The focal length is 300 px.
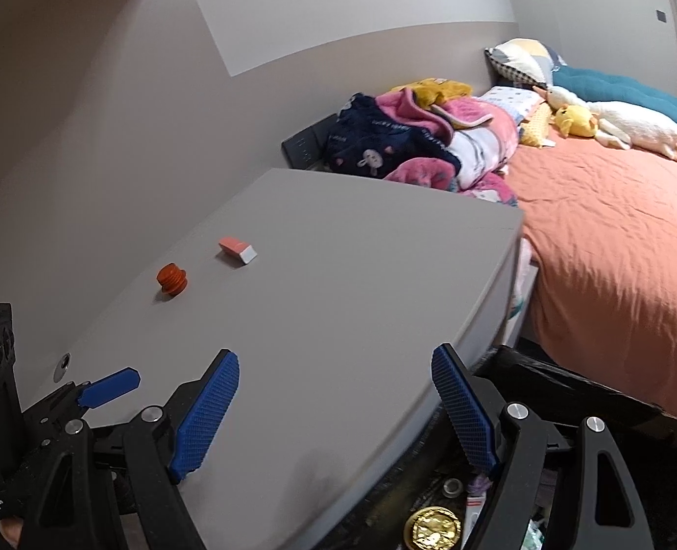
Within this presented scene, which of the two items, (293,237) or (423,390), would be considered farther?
(293,237)

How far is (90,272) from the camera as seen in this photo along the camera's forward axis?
1.312 feet

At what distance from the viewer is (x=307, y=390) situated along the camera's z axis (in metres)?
0.23

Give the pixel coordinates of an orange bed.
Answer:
(628,247)

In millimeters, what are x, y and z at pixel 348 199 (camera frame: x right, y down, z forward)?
(13, -105, 408)

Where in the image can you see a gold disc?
(433,531)

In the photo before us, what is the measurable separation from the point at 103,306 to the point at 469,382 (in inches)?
23.38

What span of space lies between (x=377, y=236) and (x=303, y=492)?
0.858ft

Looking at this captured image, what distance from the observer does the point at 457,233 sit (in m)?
0.30

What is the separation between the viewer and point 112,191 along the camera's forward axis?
1.279ft

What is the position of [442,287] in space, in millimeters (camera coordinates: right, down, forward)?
(91, 11, 255)

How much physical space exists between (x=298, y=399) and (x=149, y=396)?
18.5 cm

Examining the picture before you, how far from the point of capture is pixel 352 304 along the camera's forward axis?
0.27 meters

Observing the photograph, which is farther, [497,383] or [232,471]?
[497,383]

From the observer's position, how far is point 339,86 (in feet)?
2.11

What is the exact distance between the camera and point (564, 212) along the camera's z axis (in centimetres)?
62.6

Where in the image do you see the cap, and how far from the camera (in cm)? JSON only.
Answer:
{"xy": [170, 277], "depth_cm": 36.4}

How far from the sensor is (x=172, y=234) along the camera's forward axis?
0.50 m

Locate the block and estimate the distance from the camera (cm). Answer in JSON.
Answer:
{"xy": [237, 250], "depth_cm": 36.9}

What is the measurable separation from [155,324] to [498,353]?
42.4 cm

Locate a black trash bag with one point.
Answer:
(579, 409)
